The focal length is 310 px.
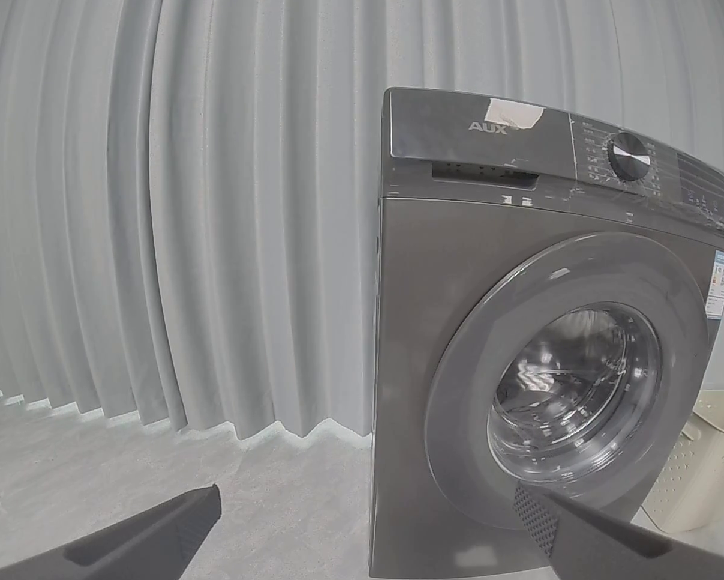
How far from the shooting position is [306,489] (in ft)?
2.431

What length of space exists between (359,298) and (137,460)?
0.892 metres

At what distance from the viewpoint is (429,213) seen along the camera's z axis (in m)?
0.331

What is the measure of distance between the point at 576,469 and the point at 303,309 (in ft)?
2.507

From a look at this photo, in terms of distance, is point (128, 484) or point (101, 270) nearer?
point (128, 484)

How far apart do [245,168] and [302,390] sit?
684 millimetres

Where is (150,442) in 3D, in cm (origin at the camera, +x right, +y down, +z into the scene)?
(-74.3, 51.1, 86.9)

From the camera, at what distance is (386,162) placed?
0.322m

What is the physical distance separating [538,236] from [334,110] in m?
0.677

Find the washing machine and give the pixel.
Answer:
(543, 328)

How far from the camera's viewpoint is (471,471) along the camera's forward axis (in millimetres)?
393

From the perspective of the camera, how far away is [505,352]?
14.10 inches

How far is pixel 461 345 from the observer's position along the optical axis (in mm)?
343

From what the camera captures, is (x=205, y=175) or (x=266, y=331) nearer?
(x=205, y=175)

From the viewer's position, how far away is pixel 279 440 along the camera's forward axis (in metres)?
0.947

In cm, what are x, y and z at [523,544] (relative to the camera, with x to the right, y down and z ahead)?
(31.9, 48.1, 43.9)

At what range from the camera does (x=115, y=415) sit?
37.14 inches

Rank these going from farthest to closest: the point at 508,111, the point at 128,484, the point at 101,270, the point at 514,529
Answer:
the point at 101,270 > the point at 128,484 > the point at 514,529 > the point at 508,111
